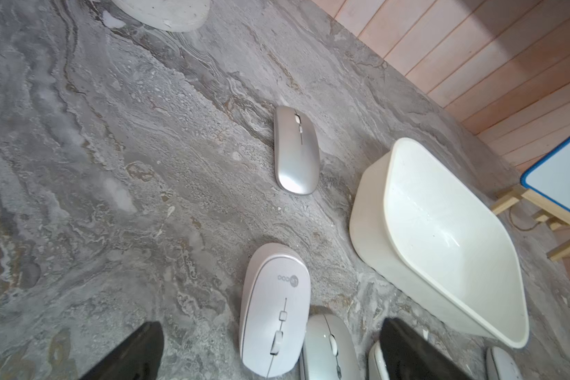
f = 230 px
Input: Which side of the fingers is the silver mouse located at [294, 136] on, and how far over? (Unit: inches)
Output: Right: 1.0 inches
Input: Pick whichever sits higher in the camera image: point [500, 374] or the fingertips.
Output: The fingertips
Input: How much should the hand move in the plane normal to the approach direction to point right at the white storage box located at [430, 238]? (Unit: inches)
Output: Right: 9.3 inches; down: 4.7 inches
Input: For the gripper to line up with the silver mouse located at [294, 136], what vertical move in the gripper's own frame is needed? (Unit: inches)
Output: Up: 1.0 inches
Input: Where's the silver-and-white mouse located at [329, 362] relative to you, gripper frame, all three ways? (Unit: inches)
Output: Right: 1.9 inches; down: 4.5 inches; forward: 2.0 inches
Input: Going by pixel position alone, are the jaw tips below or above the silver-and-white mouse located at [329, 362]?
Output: Above
